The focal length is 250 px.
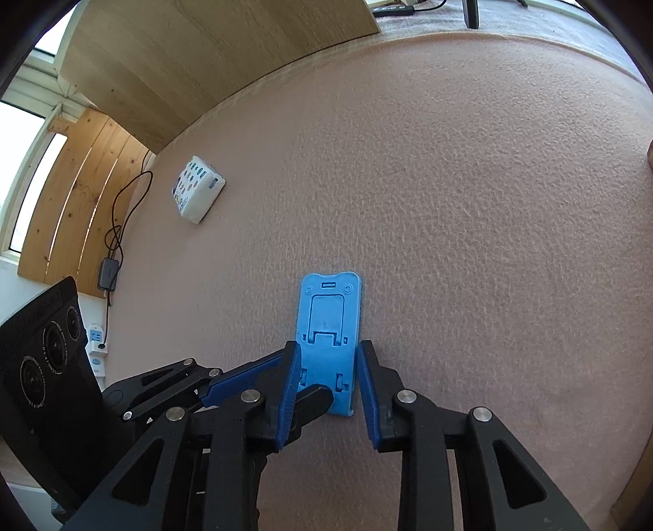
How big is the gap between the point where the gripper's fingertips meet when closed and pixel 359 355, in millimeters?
21

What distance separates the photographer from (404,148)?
136 millimetres

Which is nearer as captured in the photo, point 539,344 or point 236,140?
point 539,344

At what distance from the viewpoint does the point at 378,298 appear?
0.127 meters

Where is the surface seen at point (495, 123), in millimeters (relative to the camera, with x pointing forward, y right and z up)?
(107, 105, 100)

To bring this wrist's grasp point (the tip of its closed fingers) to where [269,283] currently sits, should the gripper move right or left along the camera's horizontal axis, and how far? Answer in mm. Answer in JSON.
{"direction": "left", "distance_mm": 40}

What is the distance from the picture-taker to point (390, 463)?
103 millimetres

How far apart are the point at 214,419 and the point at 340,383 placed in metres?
0.070

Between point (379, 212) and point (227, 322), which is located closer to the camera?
point (379, 212)

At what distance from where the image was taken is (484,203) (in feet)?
0.352

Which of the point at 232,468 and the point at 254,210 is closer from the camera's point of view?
the point at 232,468

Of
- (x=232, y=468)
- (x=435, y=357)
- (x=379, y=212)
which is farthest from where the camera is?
(x=379, y=212)

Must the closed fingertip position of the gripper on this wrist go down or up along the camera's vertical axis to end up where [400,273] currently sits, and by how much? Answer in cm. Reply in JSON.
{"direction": "up", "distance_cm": 4.1}

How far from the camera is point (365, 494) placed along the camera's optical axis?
0.104 m

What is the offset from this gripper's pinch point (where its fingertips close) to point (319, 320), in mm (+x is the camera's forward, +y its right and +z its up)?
(6, -6, 16)

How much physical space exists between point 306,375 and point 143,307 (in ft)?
0.932

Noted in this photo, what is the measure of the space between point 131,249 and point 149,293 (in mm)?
174

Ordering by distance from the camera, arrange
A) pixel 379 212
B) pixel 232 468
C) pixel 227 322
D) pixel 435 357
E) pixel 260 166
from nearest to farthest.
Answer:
pixel 232 468
pixel 435 357
pixel 379 212
pixel 227 322
pixel 260 166

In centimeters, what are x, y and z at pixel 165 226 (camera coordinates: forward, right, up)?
(28.3, -21.9, 7.7)

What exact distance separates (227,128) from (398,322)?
1.018 ft

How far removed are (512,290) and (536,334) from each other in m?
0.025

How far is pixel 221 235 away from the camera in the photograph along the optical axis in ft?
0.673

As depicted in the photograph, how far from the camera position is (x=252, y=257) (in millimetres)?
178

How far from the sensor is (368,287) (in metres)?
0.131

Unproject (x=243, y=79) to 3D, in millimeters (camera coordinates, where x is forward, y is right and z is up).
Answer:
(269, -126, 304)

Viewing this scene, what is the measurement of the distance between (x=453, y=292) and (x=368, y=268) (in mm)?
46

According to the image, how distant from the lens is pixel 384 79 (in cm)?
15.5
